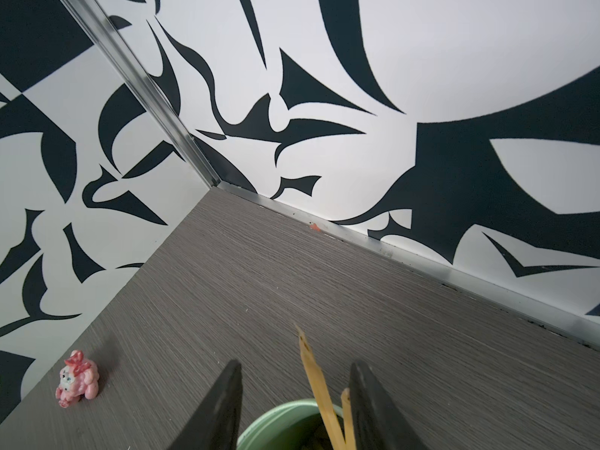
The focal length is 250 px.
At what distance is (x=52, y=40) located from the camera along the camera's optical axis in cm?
38.1

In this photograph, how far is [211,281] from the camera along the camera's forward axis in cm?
43.3

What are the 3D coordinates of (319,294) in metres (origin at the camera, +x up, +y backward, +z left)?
(-0.091, -0.357, -0.028)

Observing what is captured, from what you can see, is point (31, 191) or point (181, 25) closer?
point (181, 25)

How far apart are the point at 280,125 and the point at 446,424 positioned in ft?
1.19

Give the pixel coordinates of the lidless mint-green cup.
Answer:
(284, 423)

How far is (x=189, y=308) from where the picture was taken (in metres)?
0.41

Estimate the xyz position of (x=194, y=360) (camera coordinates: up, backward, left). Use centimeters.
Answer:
(-18.0, -36.0, 15.1)

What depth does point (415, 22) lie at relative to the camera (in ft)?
0.58

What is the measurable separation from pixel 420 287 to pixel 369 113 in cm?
20.6

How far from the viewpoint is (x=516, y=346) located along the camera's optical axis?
0.851 feet

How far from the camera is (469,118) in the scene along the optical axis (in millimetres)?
199

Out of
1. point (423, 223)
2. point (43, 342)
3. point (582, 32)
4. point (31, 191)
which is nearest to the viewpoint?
point (582, 32)

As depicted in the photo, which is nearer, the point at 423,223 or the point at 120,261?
the point at 423,223

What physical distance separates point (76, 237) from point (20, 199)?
3.83 inches

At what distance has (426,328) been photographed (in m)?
0.29

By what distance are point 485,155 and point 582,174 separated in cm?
5.9

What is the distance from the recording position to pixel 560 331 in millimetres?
260
